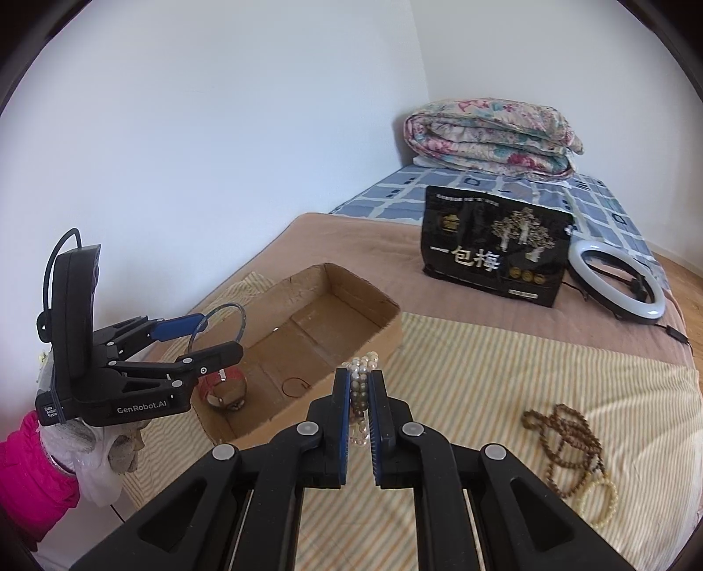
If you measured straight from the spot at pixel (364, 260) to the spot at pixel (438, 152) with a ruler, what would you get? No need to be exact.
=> ~76 cm
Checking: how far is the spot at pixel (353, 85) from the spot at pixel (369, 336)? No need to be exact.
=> ~85 cm
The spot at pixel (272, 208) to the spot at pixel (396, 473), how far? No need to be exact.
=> ~66 cm
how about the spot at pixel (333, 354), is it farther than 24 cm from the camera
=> Yes
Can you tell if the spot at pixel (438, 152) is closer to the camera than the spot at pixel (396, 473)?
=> No
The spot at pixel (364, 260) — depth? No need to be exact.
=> ~51 cm
